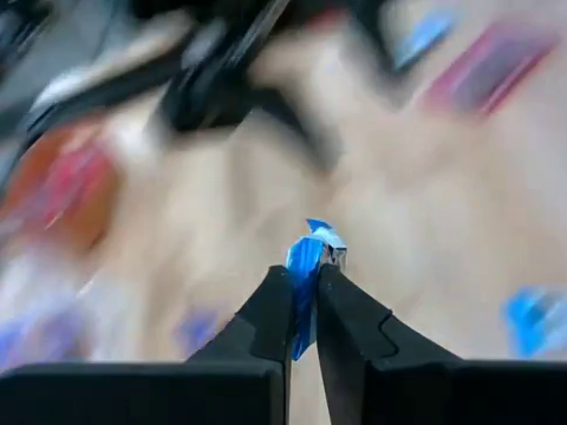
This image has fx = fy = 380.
**What's the distance from my viewpoint to the point at (514, 91), in metres?**
approximately 0.338 metres

**Can you tell how far the point at (208, 83) is from the camera, in metres?**
approximately 0.201 metres

**The point at (397, 288) from the small blue-wrapped candy at (307, 266), distance, in metres?**
approximately 0.189 metres

**Give me the depth of the small blue-wrapped candy at (307, 266). [metres]**
approximately 0.101 metres

**What depth would a depth sensor at the camera report for the point at (560, 171), in metres?**
approximately 0.282 metres

**How far away does the point at (397, 288) sit from the point where this was shot, in metres?**
approximately 0.271 metres

**How far apart, point to point, are the point at (34, 172) and the point at (476, 206), in metres?**
approximately 0.464 metres

